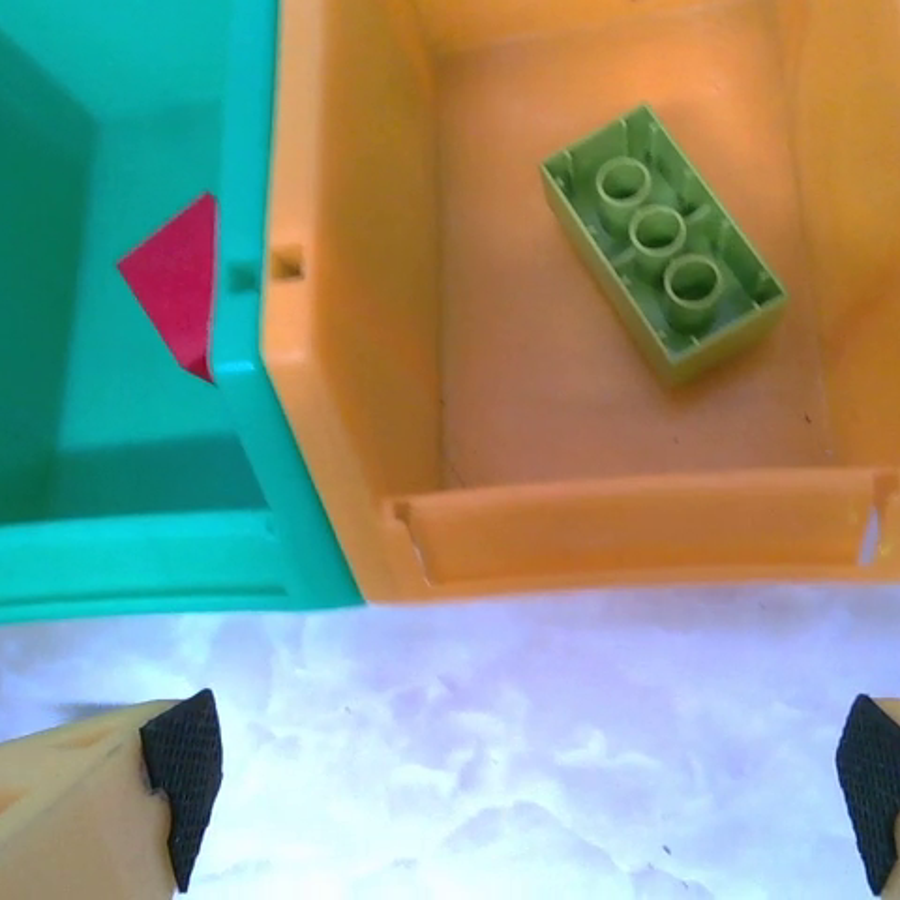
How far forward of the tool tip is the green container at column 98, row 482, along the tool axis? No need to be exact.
Roughly 0.12 meters.
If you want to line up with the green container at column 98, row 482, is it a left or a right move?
Left!
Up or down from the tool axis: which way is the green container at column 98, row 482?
Down.
